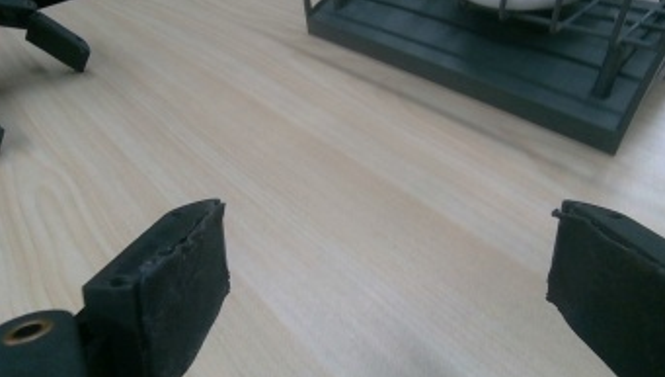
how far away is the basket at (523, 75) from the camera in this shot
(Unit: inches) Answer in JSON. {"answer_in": 9.0}
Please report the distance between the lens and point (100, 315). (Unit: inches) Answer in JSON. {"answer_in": 2.5}
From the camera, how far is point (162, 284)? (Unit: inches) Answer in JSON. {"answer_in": 2.8}
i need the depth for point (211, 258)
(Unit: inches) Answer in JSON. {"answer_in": 3.5}
